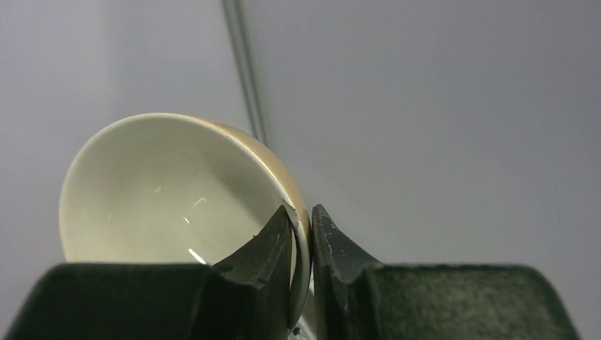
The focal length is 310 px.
Depth of the spot at (558, 49) from the viewer, in centimeters? -> Looks like 25.9 cm.
Say the depth of the spot at (442, 85). (in centimeters) -> 34.6 cm, roughly.
farther from camera: the cream bowl at (170, 191) than the spot at (373, 170)? Yes or no? -> no
What's the distance to the spot at (546, 74) from the camera position, in centimeters? -> I'd estimate 27.4 cm.
Order the spot at (409, 15) and the spot at (76, 32) by distance to the camera: which is closest? -> The spot at (409, 15) is closest.
The cream bowl at (170, 191) to the spot at (409, 15), how far, in centimeters? -> 31.1 cm or so.
